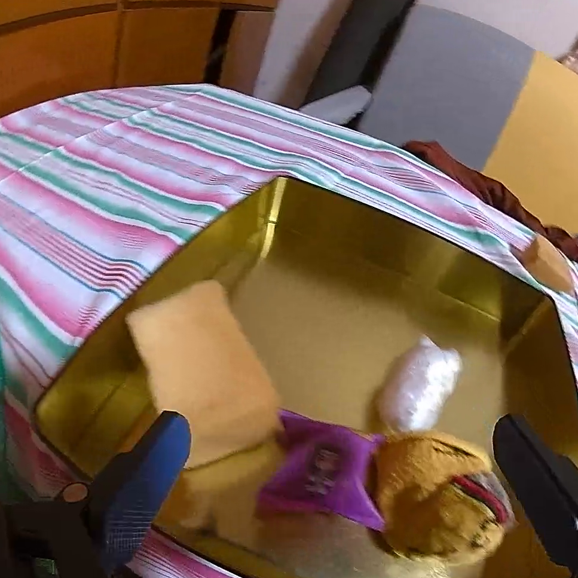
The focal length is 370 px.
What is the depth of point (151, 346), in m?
0.151
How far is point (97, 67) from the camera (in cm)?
50.7
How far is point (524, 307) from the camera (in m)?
0.308
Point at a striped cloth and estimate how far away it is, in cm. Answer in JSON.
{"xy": [75, 176], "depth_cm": 29.2}
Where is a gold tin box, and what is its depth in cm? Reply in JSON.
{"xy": [403, 259], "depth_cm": 32.0}
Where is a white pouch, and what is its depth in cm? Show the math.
Pixel: (421, 382)
Edge pixels: (387, 373), (445, 403)
Apparent size = sqrt((445 - 387)**2 + (403 - 373)**2) = 65 px
Real size ~ 3.8 cm
Distance = focal length * real size / apparent size = 370 * 3.8 / 65 = 21.6 cm
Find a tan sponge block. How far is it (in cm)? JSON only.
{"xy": [206, 361], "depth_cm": 15.8}
